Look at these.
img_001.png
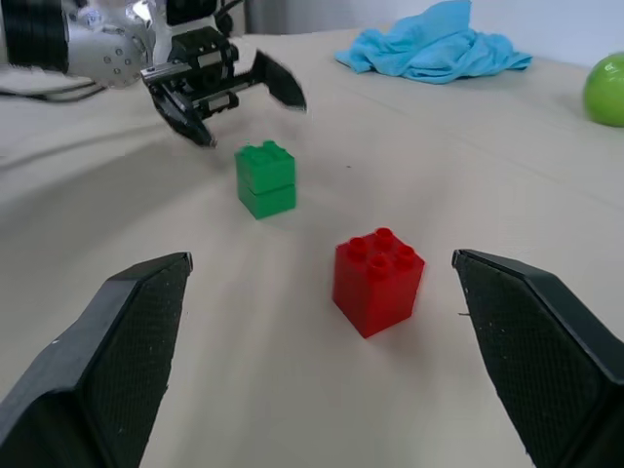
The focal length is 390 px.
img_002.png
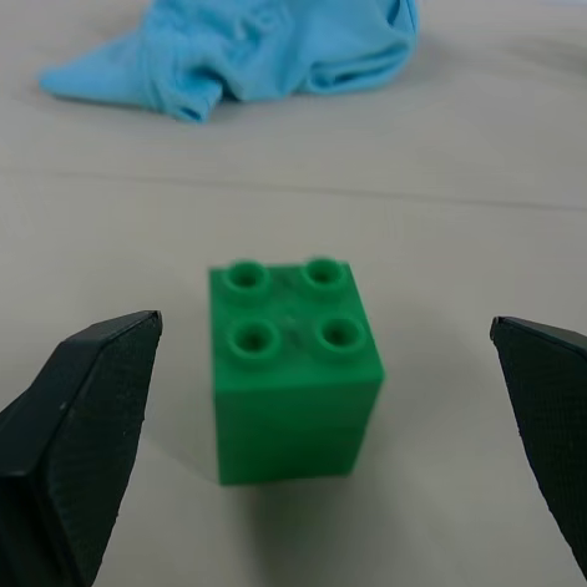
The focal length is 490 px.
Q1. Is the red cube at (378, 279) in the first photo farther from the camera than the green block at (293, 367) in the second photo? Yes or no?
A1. Yes.

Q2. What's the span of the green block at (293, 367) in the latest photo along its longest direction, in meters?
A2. Roughly 0.048 meters.

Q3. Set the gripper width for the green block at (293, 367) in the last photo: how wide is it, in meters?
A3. Roughly 0.030 meters.

